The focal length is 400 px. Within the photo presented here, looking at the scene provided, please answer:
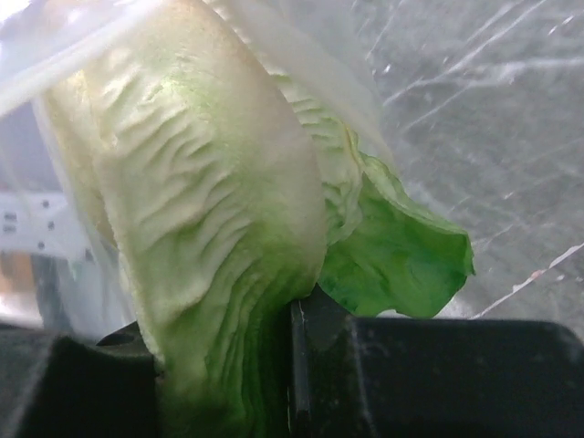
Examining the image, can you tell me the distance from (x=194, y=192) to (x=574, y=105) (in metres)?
0.265

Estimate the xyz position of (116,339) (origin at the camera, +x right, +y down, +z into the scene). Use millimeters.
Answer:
(-33, 23, 73)

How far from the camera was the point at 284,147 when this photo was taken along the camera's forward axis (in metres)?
0.078

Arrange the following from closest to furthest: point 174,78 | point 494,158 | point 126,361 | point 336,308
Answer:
point 126,361 → point 174,78 → point 336,308 → point 494,158

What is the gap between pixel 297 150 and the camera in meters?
0.080

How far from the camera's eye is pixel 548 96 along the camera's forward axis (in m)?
0.254

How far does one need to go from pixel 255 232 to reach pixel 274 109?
0.024 metres

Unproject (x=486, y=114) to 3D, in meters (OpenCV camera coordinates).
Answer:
(0.135, -0.073, 0.278)

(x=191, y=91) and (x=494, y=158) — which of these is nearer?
(x=191, y=91)

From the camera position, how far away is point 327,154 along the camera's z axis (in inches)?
4.14

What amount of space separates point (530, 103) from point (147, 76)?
10.58 inches

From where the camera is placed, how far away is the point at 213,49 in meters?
0.070

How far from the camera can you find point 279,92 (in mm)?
78

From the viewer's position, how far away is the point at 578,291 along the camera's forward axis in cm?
23.8

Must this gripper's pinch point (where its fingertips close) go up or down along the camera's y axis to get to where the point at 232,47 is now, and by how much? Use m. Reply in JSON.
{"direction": "up", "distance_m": 0.050}

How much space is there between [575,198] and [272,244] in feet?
0.776

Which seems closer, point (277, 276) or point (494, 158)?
point (277, 276)

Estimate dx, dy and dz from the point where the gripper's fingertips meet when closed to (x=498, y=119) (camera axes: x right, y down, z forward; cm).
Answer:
(15.2, -8.5, 12.4)

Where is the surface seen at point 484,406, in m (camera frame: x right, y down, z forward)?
(0.014, 0.014, 0.030)

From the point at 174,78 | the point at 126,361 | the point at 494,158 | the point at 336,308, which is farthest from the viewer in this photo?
the point at 494,158

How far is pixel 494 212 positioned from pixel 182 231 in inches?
10.07

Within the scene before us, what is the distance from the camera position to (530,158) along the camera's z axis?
25.9 cm

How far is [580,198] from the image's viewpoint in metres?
0.240

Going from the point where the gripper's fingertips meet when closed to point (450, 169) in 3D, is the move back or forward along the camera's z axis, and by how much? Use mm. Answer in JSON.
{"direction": "forward", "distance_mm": 144}

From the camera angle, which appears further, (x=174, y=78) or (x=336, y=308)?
(x=336, y=308)

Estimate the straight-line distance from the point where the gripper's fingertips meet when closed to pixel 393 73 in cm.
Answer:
24.6
